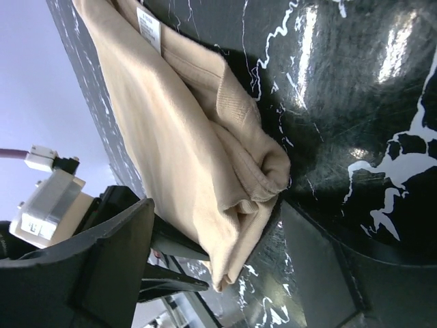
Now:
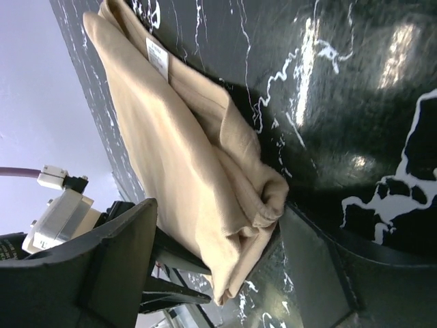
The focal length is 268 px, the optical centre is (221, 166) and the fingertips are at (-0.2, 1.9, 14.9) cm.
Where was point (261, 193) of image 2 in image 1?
[261, 165]
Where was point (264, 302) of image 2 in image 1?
[265, 286]
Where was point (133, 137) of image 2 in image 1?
[127, 118]
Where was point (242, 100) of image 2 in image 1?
[239, 65]
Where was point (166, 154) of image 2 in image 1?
[161, 133]
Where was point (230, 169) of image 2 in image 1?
[227, 141]
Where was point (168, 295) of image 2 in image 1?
[165, 282]
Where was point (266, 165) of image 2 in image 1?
[267, 135]
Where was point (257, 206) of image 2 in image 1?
[258, 178]
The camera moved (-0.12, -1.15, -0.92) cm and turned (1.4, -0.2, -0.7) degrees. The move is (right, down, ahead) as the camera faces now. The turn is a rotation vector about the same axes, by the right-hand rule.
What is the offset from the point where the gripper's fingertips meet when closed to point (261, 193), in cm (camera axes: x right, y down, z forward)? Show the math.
Same point in image 1: (261, 165)
Lens distortion: small
With the camera's turn undone = (261, 165) rotated by (-1.4, 0.2, 0.7) degrees = (262, 172)
Parallax in y = 172 − 193 = -21 px
Pixels from centre = 172 − 166 = 6 px
Depth = (focal length × move down − pixels from centre × move ahead) / parallax = (268 × (-1.15) − 6 × (-0.92)) / (-21) = (-308.2 − (-5.52)) / (-21) = -302.68 / (-21) = 14.4 cm
Right of the camera = (x − centre x) × depth / focal length = (261 − 221) × 14.4 / 268 = 2.1 cm
Down from the camera = (y − centre y) × depth / focal length = (193 − 166) × 14.4 / 268 = 1.5 cm
From the fingertips = (right, down, depth) − fingertips = (2.1, 1.5, 14.4) − (-0.2, 1.9, 14.9) = (2.3, -0.4, -0.5) cm
Would closing now pinch that exact spot? maybe
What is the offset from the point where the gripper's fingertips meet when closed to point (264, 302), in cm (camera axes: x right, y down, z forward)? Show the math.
Same point in image 1: (265, 286)
Lens distortion: small
With the camera's turn undone = (265, 286) rotated by (-1.4, 0.2, 0.7) degrees = (265, 295)
Parallax in y = 295 − 302 = -7 px, too small to triangulate
Depth ≈ 23.5 cm
Right of the camera = (x − centre x) × depth / focal length = (264 − 221) × 23.5 / 268 = 3.8 cm
Down from the camera = (y − centre y) × depth / focal length = (302 − 166) × 23.5 / 268 = 11.9 cm
From the fingertips = (right, down, depth) − fingertips = (3.8, 11.9, 23.5) − (-0.2, 1.9, 14.9) = (4.0, 10.0, 8.6) cm
Would closing now pinch that exact spot? no
